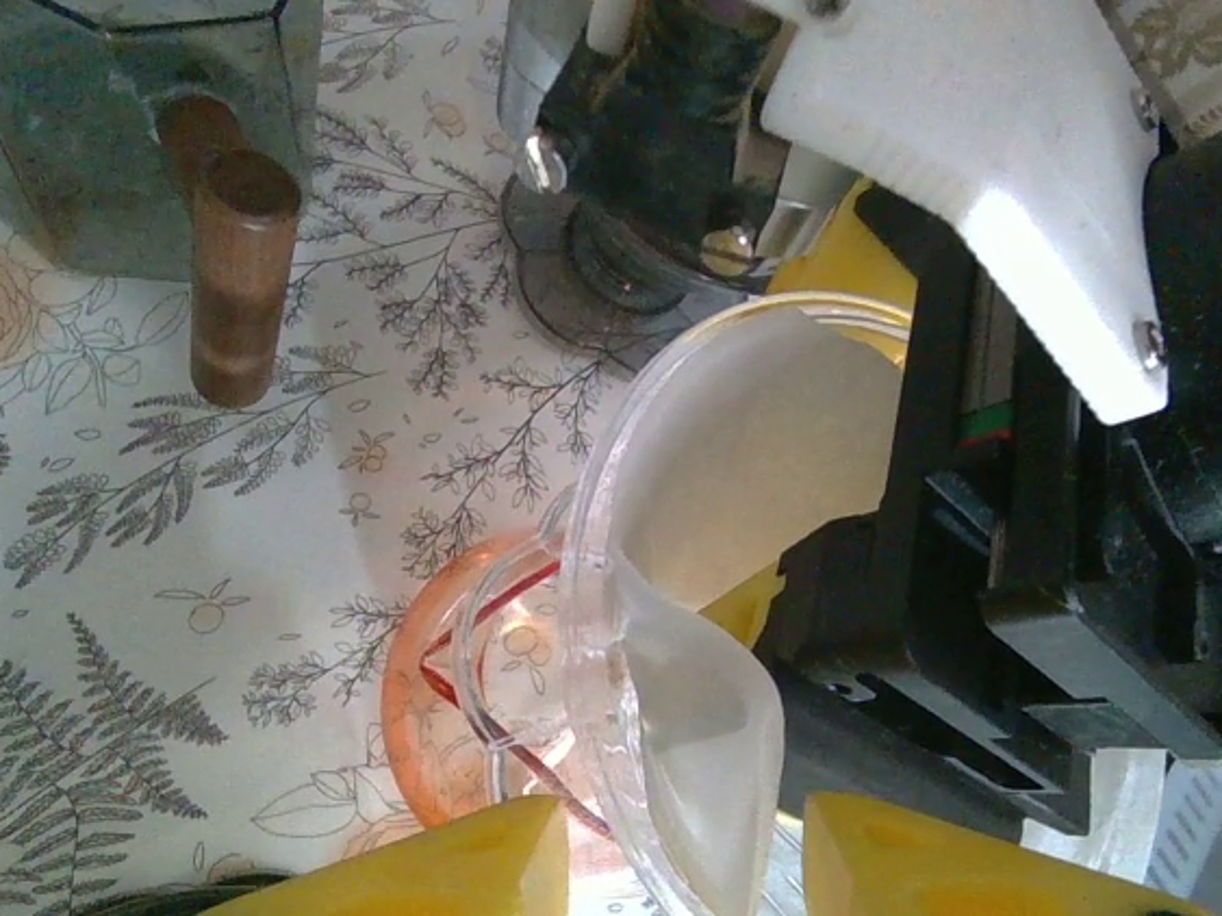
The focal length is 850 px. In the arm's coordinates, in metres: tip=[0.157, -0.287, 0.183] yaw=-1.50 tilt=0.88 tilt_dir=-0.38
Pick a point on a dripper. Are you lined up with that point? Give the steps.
Dripper: at (589, 554)
Going straight down, the gripper lands at: (661, 830)
Gap right in the picture ≈ -0.009 m
Gap up in the picture ≈ 0.033 m
Picture right, in the arm's axes = (cos(yaw), sin(yaw)) = (cos(-1.50), sin(-1.50)) = (0.071, -0.997)
Picture up, in the arm's axes = (-sin(yaw), cos(yaw)) = (0.997, 0.071)
Move = gap right × picture right + gap up × picture up = -0.009 × (0.071, -0.997) + 0.033 × (0.997, 0.071) = (0.032, 0.011) m
Target = tip + move = (0.157, -0.287) + (0.032, 0.011) = (0.189, -0.276) m
Length of the move = √(0.032² + 0.011²) = 0.034 m
Lined up (within 0.02 m)? 0.034 ≥ 0.02, so no
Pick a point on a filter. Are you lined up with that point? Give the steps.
Filter: at (752, 456)
Going straight down, the gripper lands at: (661, 830)
Gap right in the picture ≈ 0.023 m
Gap up in the picture ≈ 0.057 m
Picture right, in the arm's axes = (cos(yaw), sin(yaw)) = (cos(-1.50), sin(-1.50)) = (0.071, -0.997)
Picture up, in the arm's axes = (-sin(yaw), cos(yaw)) = (0.997, 0.071)
Move = gap right × picture right + gap up × picture up = 0.023 × (0.071, -0.997) + 0.057 × (0.997, 0.071) = (0.058, -0.019) m
Target = tip + move = (0.157, -0.287) + (0.058, -0.019) = (0.215, -0.306) m
Length of the move = √(0.058² + (-0.019)²) = 0.061 m
Lined up (within 0.02 m)? 0.061 ≥ 0.02, so no
